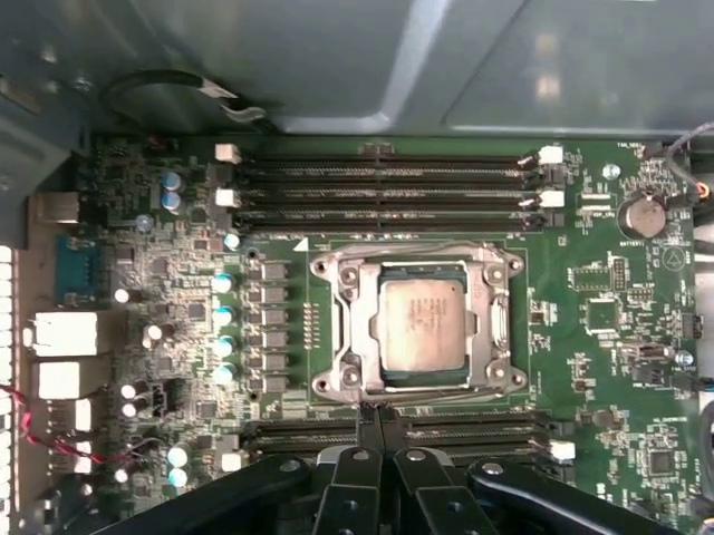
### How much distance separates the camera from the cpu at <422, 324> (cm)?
Its depth is about 20.8cm.

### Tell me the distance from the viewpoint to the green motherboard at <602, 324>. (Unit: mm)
I'd estimate 223mm.

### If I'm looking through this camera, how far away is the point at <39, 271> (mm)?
Maybe 183mm.

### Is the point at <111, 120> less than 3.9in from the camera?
nope

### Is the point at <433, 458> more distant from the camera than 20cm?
nope

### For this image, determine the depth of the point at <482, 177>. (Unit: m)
The depth is 0.217m.

